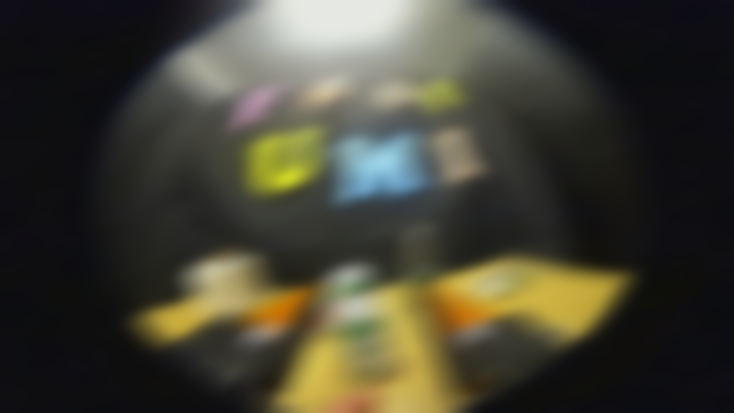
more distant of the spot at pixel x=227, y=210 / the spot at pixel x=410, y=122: The spot at pixel x=410, y=122.
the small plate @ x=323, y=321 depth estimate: 31.2 centimeters.
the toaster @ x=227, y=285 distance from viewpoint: 30.1 centimeters.
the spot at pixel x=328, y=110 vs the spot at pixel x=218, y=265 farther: The spot at pixel x=328, y=110.
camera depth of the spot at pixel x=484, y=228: 77.6 centimeters.
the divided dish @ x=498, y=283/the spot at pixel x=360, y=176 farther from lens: The spot at pixel x=360, y=176.
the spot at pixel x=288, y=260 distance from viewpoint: 67.9 centimeters.
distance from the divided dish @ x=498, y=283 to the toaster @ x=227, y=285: 65.9 centimeters.
